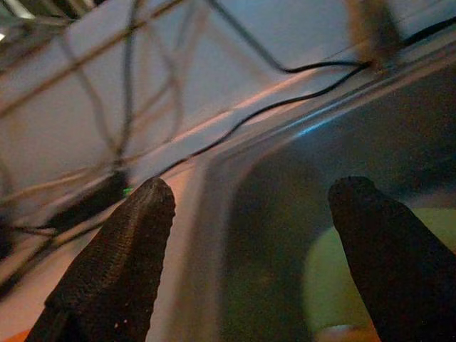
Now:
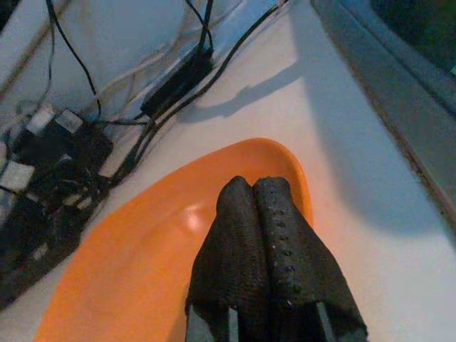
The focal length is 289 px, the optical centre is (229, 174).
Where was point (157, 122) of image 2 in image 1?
[57, 240]
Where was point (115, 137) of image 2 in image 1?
[18, 240]
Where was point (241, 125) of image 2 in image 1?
hidden
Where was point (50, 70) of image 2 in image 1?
out of view
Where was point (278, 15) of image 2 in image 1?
[186, 165]
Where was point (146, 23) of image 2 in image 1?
[72, 146]
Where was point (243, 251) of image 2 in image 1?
on the gripper
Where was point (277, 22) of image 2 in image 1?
[182, 173]
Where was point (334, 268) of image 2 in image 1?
on the gripper
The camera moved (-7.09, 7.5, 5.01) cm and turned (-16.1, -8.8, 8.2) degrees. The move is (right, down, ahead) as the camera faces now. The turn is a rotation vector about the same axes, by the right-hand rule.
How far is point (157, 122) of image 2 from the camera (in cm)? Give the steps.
In image 1: (57, 240)
Lens distortion: small
With the camera's turn undone = (57, 240) rotated by (16.1, 8.8, -8.2) degrees = (121, 174)
Shift in y = 174 - 122 = 52 px
Pixels from centre = 174 - 174 = 0 px
Depth = (focal length * move down - pixels from centre * move ahead) / shift = (289 * 7.5 - 0 * 5.01) / 52 = (2167.5 - 0) / 52 = 2167.5 / 52 = 41.7 cm
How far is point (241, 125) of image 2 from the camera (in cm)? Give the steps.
In image 1: hidden, so can't triangulate
Depth by eye ~ 25.0 cm
